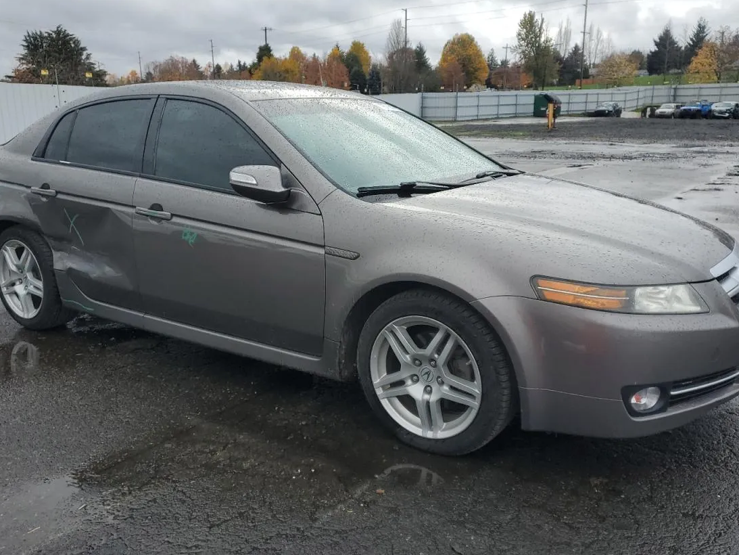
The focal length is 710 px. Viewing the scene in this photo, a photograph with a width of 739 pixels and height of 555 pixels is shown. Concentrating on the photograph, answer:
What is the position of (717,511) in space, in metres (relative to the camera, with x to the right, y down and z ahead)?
(1.35, 0.91, 2.78)

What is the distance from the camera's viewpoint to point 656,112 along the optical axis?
56.4 m

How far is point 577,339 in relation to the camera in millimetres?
2780

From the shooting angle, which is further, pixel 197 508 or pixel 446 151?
pixel 446 151

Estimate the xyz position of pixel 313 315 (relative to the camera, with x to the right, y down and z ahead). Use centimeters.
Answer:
(-27, 18, 343)

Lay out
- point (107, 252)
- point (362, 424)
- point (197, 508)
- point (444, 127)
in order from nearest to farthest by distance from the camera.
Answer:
point (197, 508) → point (362, 424) → point (107, 252) → point (444, 127)

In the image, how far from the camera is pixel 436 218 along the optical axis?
3.19 meters

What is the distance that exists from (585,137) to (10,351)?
29.9 meters

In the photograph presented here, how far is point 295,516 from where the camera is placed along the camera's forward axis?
278 cm

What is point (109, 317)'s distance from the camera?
4.37 metres

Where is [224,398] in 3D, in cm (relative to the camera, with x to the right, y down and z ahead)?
(-79, 66, 390)

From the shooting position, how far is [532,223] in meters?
3.14

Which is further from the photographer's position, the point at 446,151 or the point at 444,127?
the point at 444,127

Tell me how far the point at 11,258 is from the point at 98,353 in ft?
3.22

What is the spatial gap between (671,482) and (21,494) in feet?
8.88

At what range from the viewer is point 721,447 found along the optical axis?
10.8 feet

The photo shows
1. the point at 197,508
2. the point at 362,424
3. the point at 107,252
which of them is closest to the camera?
the point at 197,508

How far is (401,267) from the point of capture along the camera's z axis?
3118 millimetres

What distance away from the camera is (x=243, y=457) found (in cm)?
325

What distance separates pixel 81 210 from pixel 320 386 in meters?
1.82

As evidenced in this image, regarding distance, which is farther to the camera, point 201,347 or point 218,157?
point 201,347

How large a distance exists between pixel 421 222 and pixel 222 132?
1.33m

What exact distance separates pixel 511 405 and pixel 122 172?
2.62 meters
